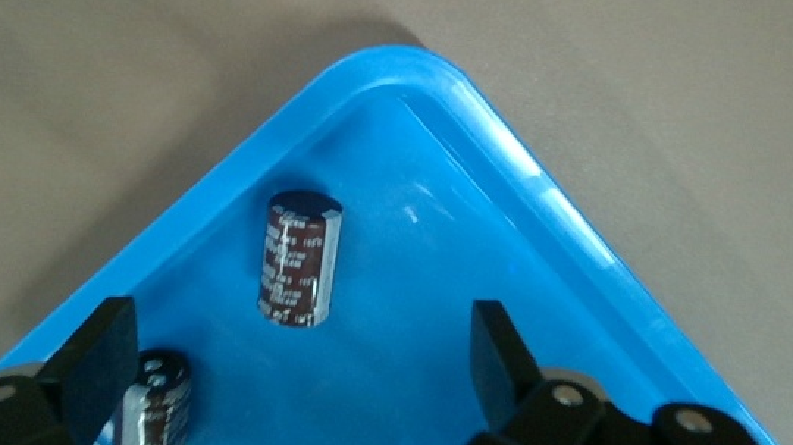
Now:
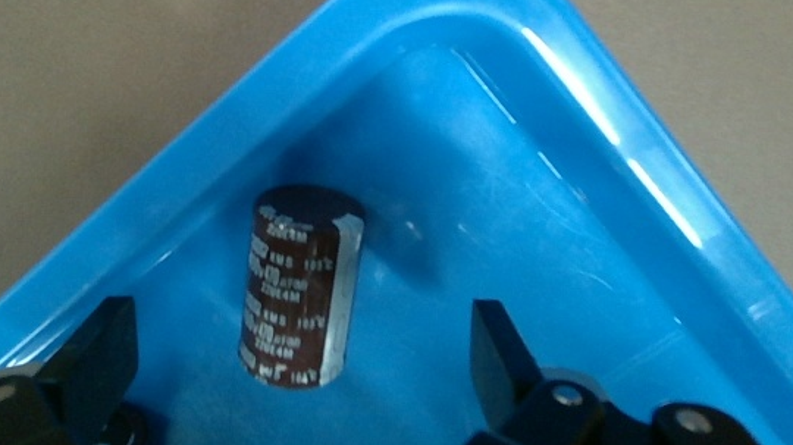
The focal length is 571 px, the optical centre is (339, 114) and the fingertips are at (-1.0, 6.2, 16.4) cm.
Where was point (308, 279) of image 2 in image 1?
[306, 252]
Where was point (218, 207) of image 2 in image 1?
[241, 207]
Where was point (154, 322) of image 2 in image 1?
[194, 290]
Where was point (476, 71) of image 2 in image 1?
[416, 114]
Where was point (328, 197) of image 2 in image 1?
[317, 198]
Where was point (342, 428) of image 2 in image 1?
[330, 360]
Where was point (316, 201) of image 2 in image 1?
[310, 201]
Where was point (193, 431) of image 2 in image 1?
[220, 369]
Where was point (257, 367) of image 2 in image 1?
[272, 313]
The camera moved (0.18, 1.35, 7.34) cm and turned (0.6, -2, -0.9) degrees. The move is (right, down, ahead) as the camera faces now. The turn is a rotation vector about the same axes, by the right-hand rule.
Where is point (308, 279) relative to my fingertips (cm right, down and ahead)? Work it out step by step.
Match in image 1: (306, 252)
Lens distortion: small
Without the rotation = (306, 252) rotated by (-0.6, 2, 0.9) degrees = (324, 258)
Disparity in y = 258 - 279 = -21 px
Pixels from centre = 258 - 114 = 144 px
Depth = (focal length * move down - pixels from centre * move ahead) / disparity = (571 * 1.35 - 144 * 7.34) / (-21) = (770.85 - 1056.96) / (-21) = -286.11 / (-21) = 13.6 cm
Right of the camera = (x - centre x) * depth / focal length = (308 - 339) * 13.6 / 571 = -0.7 cm
Down from the camera = (y - centre y) * depth / focal length = (279 - 114) * 13.6 / 571 = 3.9 cm
Offset = (right, down, depth) - fingertips = (-0.7, 3.9, 13.6) - (-1.0, 6.2, 16.4) = (0.3, -2.3, -2.8) cm
Would closing now pinch that exact spot? no
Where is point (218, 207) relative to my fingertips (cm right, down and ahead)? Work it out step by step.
Match in image 1: (241, 207)
Lens distortion: small
Without the rotation = (241, 207) rotated by (-0.6, 2, 0.9) degrees = (260, 211)
Disparity in x = 260 - 218 = 42 px
Pixels from centre = 260 - 339 = -79 px
Depth = (focal length * move right - pixels from centre * move ahead) / disparity = (571 * 0.18 - (-79) * 7.34) / 42 = (102.78 - (-579.86)) / 42 = 682.64 / 42 = 16.3 cm
Right of the camera = (x - centre x) * depth / focal length = (218 - 339) * 16.3 / 571 = -3.5 cm
Down from the camera = (y - centre y) * depth / focal length = (207 - 114) * 16.3 / 571 = 2.7 cm
Offset = (right, down, depth) - fingertips = (-3.5, 2.7, 16.3) - (-1.0, 6.2, 16.4) = (-2.5, -3.5, -0.1) cm
Would closing now pinch that exact spot? no
